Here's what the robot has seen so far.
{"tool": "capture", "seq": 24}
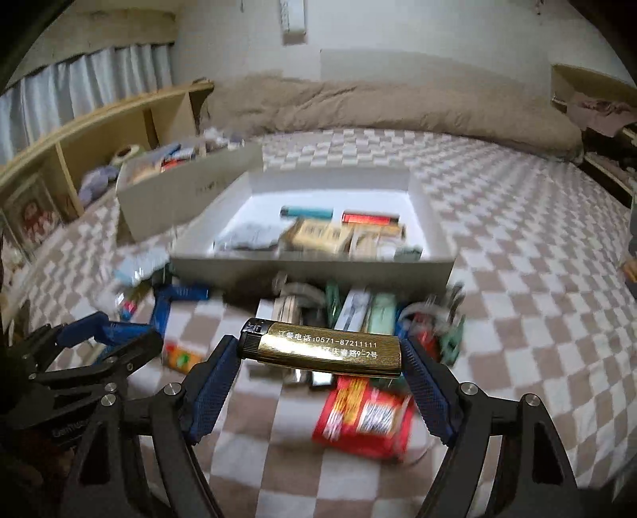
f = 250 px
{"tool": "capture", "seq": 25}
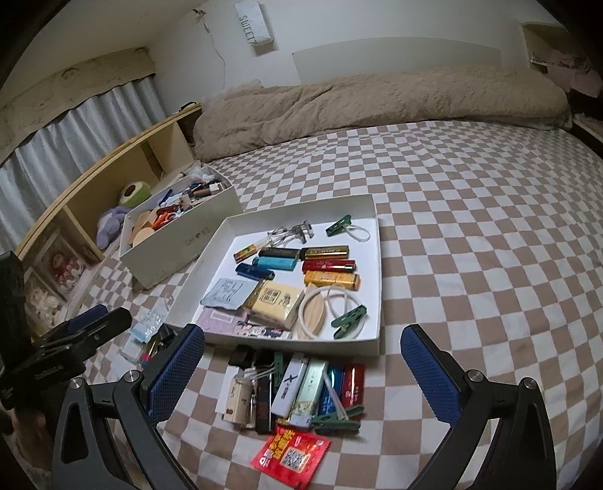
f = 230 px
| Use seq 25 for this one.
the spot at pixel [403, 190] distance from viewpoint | 44.5 centimeters |
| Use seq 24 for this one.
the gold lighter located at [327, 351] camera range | 11.1 centimeters |
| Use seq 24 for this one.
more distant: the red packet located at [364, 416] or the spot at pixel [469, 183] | the spot at pixel [469, 183] |
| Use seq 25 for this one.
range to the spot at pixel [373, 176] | 51.8 centimeters |
